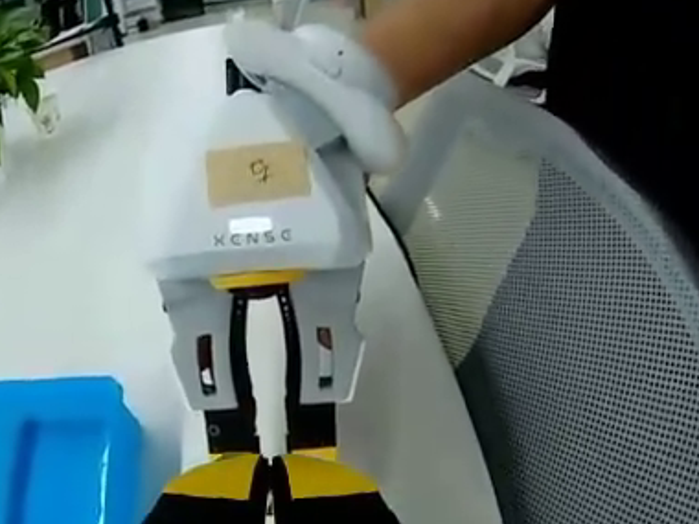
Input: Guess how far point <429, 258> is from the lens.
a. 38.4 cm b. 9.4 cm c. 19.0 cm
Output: a
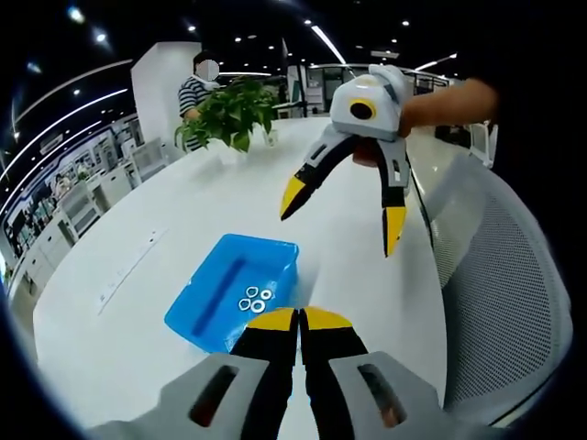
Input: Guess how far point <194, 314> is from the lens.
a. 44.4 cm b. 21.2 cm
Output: b
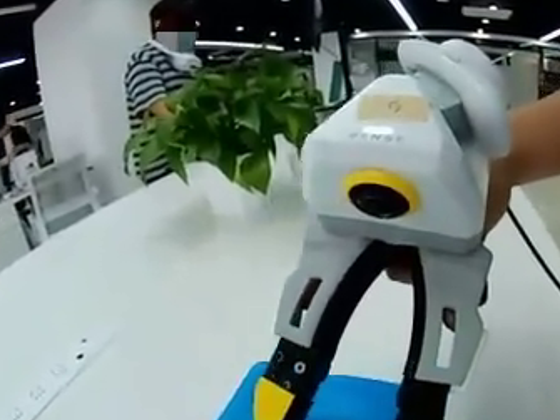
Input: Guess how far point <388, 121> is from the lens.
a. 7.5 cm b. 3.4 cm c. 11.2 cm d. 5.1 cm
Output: c
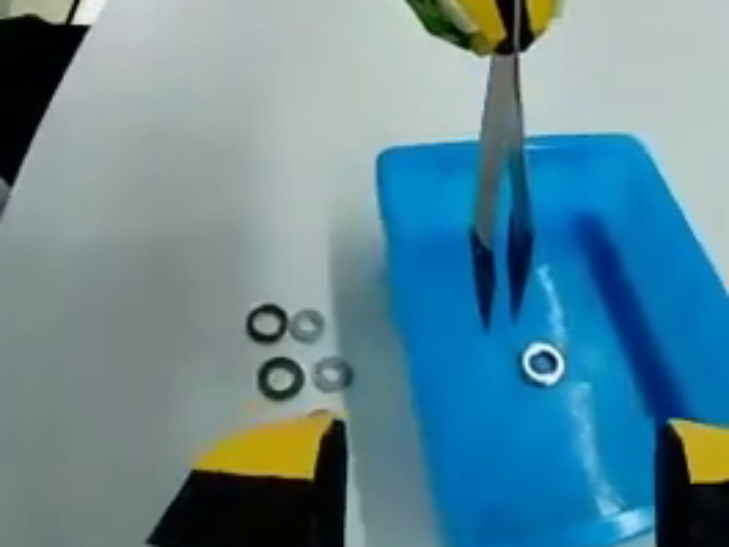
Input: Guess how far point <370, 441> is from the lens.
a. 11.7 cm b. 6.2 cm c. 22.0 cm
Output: c
